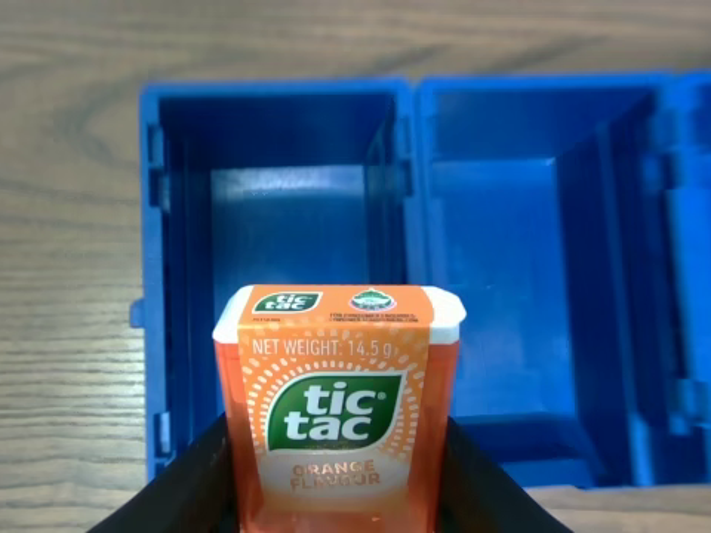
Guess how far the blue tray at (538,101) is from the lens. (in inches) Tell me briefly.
The blue tray at (538,101) lies at roughly 7.6 inches from the camera.
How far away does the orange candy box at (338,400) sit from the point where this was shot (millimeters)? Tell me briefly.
The depth of the orange candy box at (338,400) is 74 millimeters.
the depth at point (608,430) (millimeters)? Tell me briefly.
Point (608,430) is at a depth of 224 millimeters.
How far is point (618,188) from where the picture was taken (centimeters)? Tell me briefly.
Point (618,188) has a depth from the camera of 21.3 centimeters.
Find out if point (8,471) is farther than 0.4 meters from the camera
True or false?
False
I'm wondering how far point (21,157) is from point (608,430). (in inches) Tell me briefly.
Taking depth into account, point (608,430) and point (21,157) are 12.6 inches apart.
